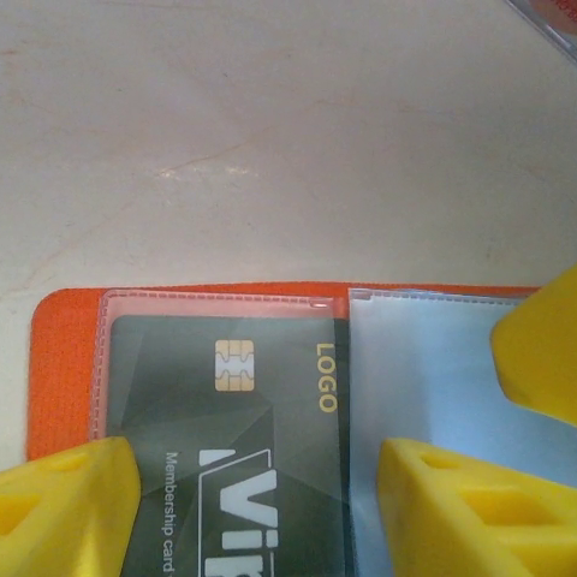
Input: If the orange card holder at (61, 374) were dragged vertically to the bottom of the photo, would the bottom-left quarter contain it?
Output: yes
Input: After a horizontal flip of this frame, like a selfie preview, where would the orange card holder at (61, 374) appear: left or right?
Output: right
